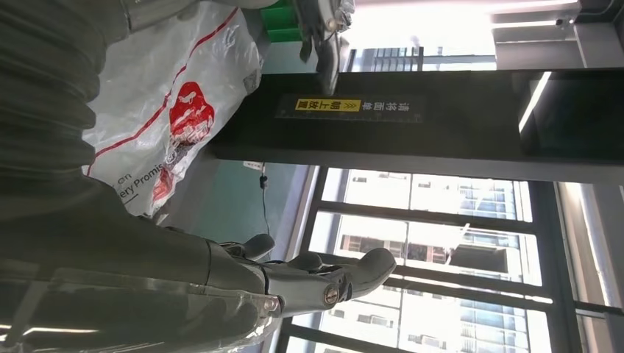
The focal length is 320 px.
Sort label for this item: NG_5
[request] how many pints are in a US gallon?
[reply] There are 8 US pints in a US gallon.
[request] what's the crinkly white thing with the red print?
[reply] It looks like a white plastic bag or package.
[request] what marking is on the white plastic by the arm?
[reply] Red logo, red line and dark lettering
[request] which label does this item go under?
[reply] It goes under NG_5.
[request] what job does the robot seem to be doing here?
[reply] Probably handling packages
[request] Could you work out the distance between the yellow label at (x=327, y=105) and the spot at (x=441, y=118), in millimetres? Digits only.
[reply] 151
